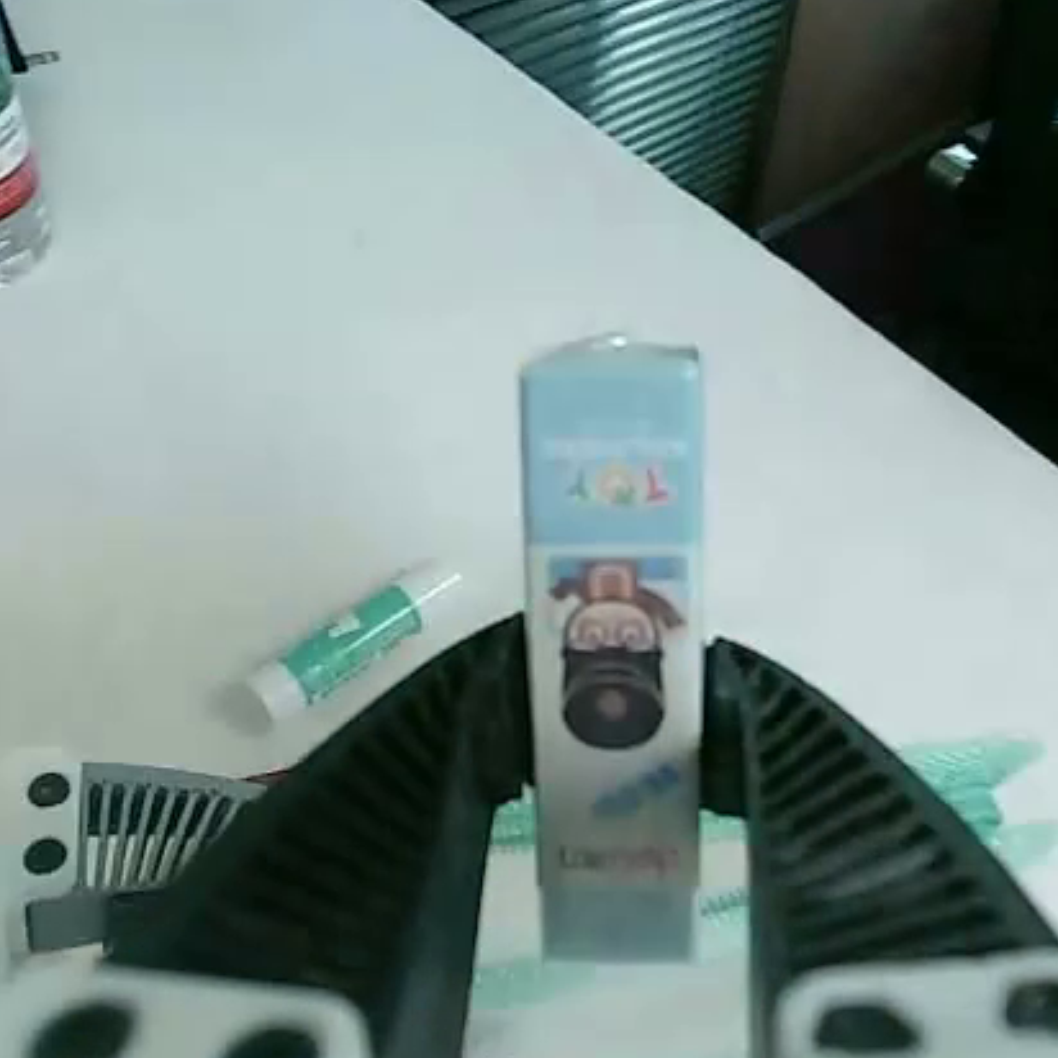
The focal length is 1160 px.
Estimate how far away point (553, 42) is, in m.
1.133
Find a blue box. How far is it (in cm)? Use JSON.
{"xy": [609, 476], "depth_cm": 12.1}
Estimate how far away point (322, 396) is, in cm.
48.7
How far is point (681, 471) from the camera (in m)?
0.121
